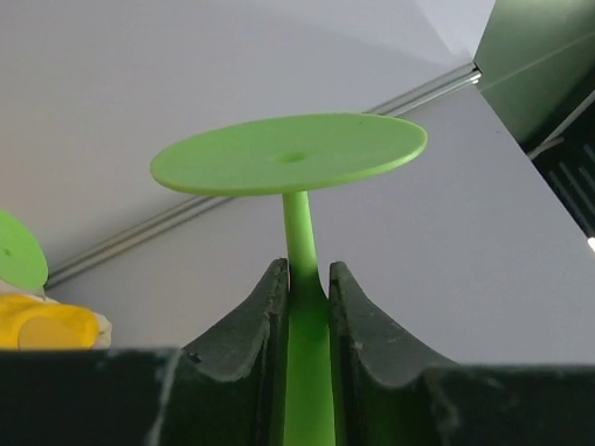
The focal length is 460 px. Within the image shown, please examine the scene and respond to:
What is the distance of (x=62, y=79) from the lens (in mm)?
503

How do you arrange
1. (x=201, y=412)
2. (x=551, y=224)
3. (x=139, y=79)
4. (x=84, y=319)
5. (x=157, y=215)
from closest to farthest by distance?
1. (x=201, y=412)
2. (x=139, y=79)
3. (x=84, y=319)
4. (x=551, y=224)
5. (x=157, y=215)

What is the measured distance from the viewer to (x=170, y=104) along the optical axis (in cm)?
62.3

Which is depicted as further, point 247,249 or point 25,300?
point 247,249

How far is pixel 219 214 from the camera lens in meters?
0.910

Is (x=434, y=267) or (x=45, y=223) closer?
(x=45, y=223)

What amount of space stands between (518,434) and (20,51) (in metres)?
0.541

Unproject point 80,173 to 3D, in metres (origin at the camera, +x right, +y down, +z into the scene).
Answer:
(-0.319, -0.073, 0.671)

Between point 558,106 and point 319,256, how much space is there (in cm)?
177.8

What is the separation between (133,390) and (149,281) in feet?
2.982

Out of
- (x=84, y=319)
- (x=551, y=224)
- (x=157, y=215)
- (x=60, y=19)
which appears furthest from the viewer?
(x=157, y=215)

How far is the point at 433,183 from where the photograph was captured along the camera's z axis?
86.3 centimetres

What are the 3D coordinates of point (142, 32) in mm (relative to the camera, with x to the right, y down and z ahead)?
(-169, -208, 492)

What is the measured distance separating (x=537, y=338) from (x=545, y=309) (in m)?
0.051

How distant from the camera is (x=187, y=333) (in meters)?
0.860

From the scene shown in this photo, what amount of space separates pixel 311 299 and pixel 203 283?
777mm

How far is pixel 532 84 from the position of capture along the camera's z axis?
5.529 feet

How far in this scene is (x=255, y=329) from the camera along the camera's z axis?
0.292 feet

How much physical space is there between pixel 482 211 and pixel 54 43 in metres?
0.719

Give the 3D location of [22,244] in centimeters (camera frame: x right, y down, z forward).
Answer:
(-23.1, 1.8, 38.7)

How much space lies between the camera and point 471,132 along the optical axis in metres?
0.878

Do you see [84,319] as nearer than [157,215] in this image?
Yes

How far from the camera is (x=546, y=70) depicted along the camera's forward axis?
63.27 inches
